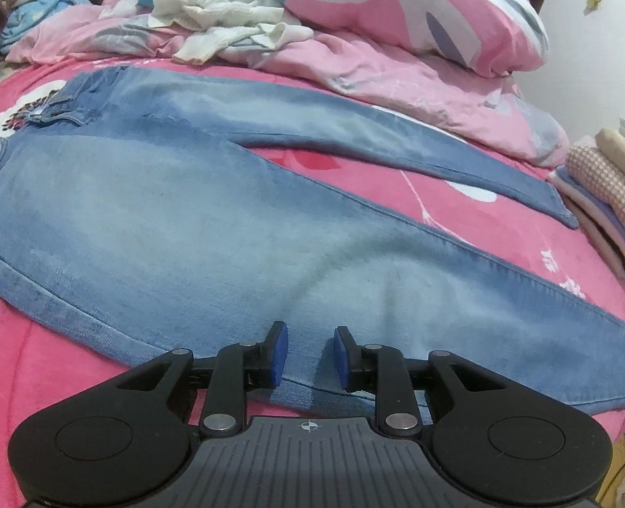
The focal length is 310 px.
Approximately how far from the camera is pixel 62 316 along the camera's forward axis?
0.119 meters

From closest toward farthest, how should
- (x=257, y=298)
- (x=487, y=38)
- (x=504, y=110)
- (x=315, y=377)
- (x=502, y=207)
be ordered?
(x=315, y=377), (x=257, y=298), (x=502, y=207), (x=487, y=38), (x=504, y=110)

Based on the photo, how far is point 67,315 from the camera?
12.1cm

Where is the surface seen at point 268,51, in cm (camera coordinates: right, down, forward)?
(-7.5, -34.5, 44.0)

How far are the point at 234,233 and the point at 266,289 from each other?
0.045 m

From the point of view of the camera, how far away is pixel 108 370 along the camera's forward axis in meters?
0.117

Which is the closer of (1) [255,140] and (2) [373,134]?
(1) [255,140]

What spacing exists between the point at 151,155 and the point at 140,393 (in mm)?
200

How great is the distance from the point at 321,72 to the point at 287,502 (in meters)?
0.519

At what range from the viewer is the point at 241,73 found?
0.436 metres

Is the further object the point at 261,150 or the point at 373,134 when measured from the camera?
the point at 373,134

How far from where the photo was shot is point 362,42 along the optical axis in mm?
535

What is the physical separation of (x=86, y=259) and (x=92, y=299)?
2.8 cm

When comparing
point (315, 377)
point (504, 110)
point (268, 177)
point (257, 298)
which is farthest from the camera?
point (504, 110)

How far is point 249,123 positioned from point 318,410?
0.943 ft

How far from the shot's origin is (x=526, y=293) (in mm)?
226

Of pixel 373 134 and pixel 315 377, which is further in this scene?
pixel 373 134

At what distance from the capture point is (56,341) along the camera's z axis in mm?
114

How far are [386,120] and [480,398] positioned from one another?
424mm

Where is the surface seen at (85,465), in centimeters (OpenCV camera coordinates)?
(-4.7, 4.3, 3.9)

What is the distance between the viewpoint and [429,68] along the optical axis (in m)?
0.539

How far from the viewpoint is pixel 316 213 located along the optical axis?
0.732 feet

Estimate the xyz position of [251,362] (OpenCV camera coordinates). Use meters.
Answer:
(-0.020, 0.036, 0.097)
